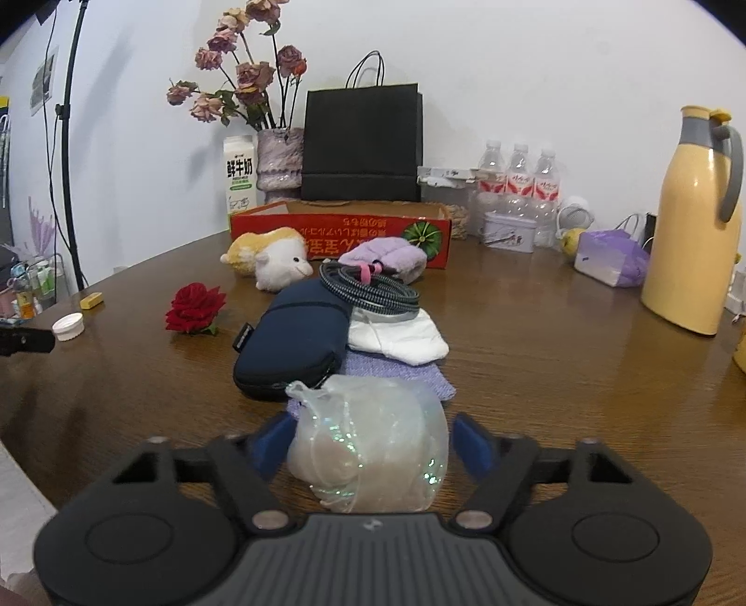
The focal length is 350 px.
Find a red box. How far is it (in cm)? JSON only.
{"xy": [332, 228], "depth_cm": 46.1}
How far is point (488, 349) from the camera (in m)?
0.270
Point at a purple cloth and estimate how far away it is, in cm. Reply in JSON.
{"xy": [358, 365], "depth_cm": 23.1}
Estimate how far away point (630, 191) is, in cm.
59.8
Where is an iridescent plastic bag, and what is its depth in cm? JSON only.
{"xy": [369, 447], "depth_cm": 10.6}
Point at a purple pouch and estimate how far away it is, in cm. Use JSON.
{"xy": [610, 257], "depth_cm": 45.0}
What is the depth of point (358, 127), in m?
0.621
